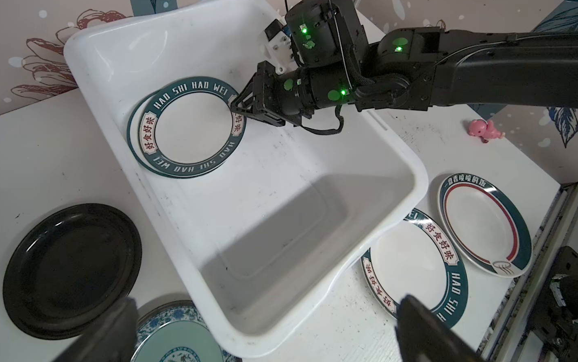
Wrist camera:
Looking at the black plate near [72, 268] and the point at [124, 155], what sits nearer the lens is the point at [124, 155].
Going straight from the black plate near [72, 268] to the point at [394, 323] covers 44.8 cm.
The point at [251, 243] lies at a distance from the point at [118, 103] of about 30.7 cm.
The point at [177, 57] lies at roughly 44.5 cm from the camera.
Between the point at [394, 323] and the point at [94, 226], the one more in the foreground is the point at [94, 226].
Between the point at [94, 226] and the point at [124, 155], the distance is 15.3 cm.
